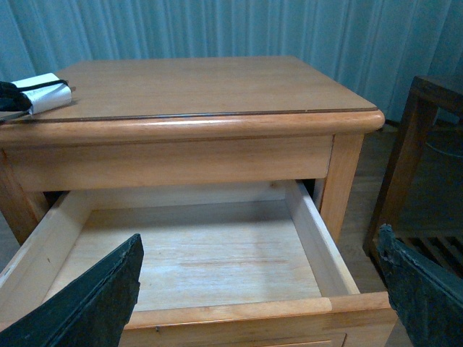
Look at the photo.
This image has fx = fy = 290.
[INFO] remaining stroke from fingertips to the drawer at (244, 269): 19.3 centimetres
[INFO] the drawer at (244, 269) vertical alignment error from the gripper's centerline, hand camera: 22.7 centimetres down
